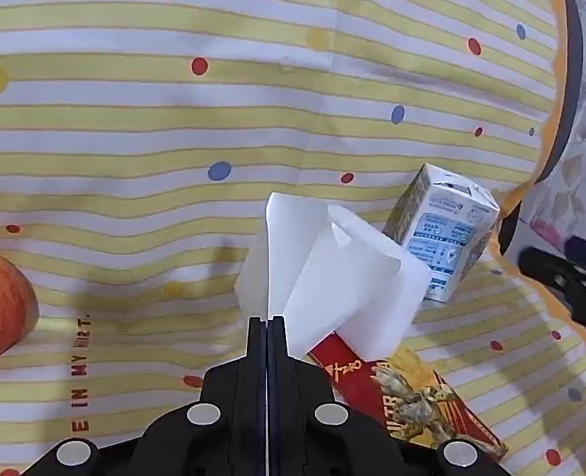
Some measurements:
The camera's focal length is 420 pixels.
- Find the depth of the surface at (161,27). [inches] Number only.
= 7.3
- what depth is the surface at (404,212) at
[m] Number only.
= 0.339
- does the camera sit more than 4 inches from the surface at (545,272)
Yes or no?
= Yes.
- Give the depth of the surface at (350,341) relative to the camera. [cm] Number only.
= 26.2
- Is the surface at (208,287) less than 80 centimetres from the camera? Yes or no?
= Yes.
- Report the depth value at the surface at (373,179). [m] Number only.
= 0.310
